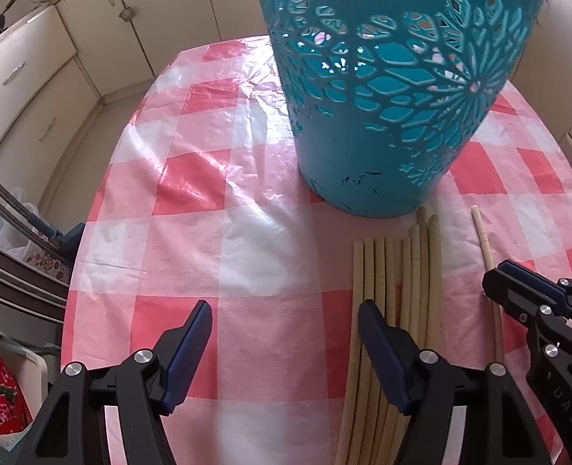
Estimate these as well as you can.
- Give the depth of the checked desk near <251, 233> relative to the camera.
1: 15.2cm 2: 30.8cm
- 1
- Estimate how far from the lens the teal basket near <391, 102> is.
1: 12.1cm 2: 4.6cm 3: 7.5cm
- 3
- Please determine how far apart the teal basket near <391, 102> and the checked desk near <251, 233> are.
1: 15.2cm 2: 22.0cm 3: 10.5cm
- 3
- Of the spot at <305, 430> and the spot at <486, 200>, which is a longer way from the camera?
1: the spot at <486, 200> 2: the spot at <305, 430>
- 1
- Which is the more distant of the spot at <424, 254> and the spot at <281, 187>?
1: the spot at <424, 254> 2: the spot at <281, 187>
- 2
- what is distance of the spot at <328, 44> to the camera
1: 3.8cm 2: 2.2cm 3: 11.3cm 4: 6.5cm
- 4
